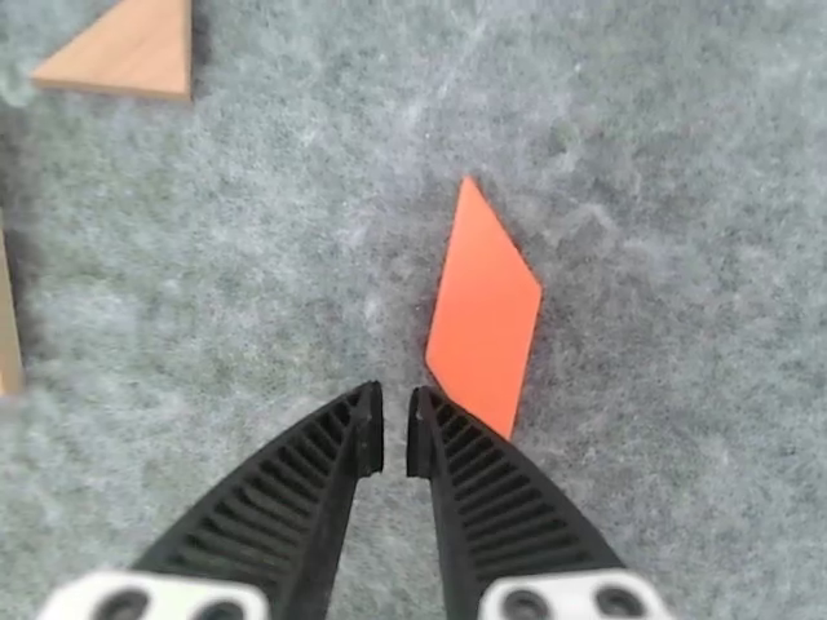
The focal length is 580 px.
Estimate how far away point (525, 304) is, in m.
0.148
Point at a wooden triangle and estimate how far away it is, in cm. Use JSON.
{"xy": [129, 52], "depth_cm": 13.8}
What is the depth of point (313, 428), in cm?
11.4
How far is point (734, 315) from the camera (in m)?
0.163
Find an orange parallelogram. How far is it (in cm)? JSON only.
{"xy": [485, 310], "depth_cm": 14.7}
